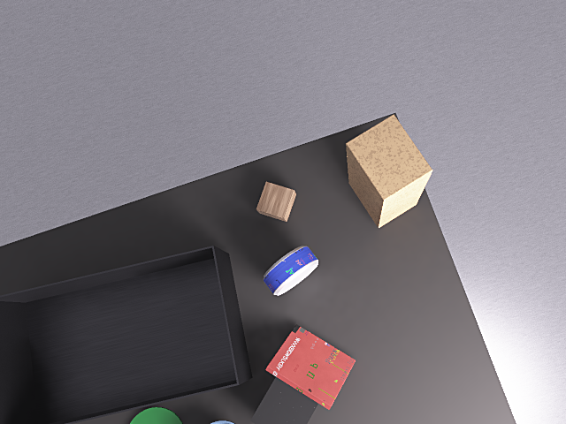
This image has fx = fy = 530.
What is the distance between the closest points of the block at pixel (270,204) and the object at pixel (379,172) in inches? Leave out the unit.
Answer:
4
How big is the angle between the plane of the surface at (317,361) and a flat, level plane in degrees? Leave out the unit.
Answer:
41
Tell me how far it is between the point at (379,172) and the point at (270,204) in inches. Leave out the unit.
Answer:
9
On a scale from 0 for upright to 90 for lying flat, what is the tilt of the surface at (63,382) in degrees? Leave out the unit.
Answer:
90
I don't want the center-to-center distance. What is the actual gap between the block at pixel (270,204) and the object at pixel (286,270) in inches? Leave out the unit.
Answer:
2
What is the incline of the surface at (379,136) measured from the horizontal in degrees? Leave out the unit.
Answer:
0
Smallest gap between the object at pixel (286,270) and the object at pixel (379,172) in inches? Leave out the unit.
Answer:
4
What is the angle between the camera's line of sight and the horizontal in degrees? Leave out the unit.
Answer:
76
